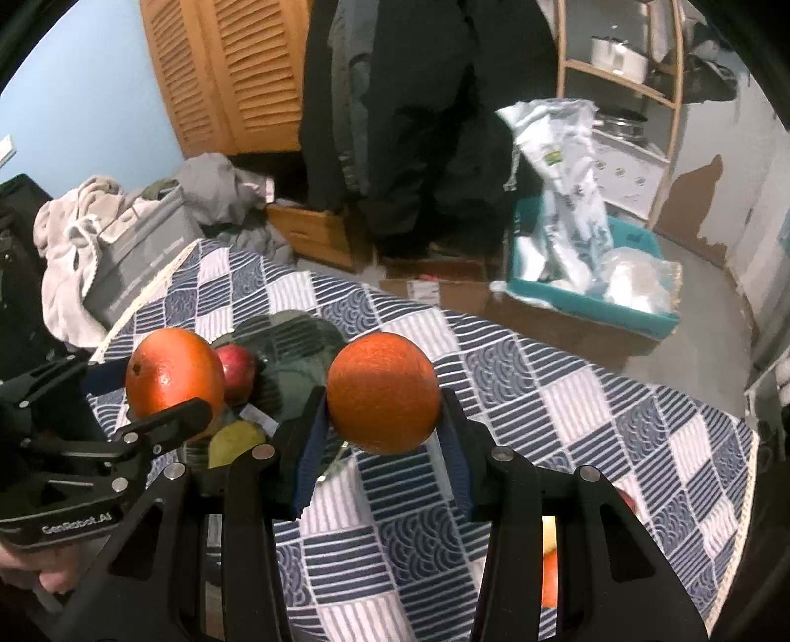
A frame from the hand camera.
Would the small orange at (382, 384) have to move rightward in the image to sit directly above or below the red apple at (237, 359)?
no
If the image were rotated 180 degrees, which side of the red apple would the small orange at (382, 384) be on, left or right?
left
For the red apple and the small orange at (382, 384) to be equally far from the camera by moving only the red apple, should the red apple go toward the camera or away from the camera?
toward the camera
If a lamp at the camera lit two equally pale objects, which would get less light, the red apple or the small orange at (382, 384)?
the red apple
